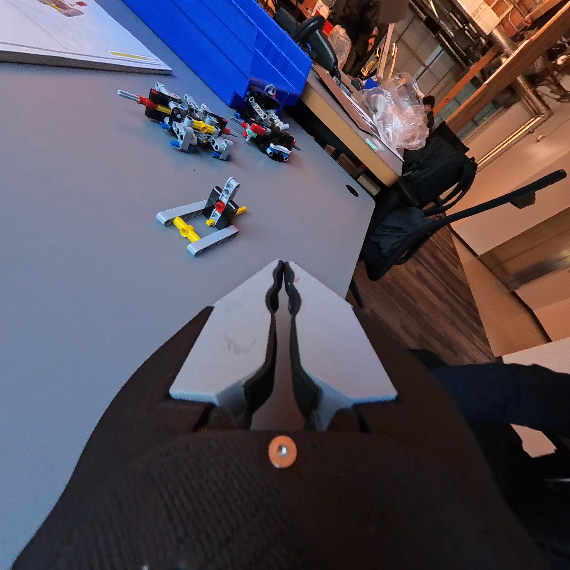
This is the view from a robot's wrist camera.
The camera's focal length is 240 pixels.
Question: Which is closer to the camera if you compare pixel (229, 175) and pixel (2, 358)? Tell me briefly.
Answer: Pixel (2, 358), by the look of it.

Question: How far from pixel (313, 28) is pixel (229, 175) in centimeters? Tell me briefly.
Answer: ~72.5 cm

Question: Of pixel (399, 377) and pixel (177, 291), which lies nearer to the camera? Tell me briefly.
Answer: Pixel (399, 377) is closer to the camera.

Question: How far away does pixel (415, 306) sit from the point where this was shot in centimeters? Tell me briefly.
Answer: It's 215.5 cm away.

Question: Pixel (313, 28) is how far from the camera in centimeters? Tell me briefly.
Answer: Close to 66.7 cm.

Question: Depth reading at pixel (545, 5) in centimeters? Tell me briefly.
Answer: Maybe 393.8 cm.

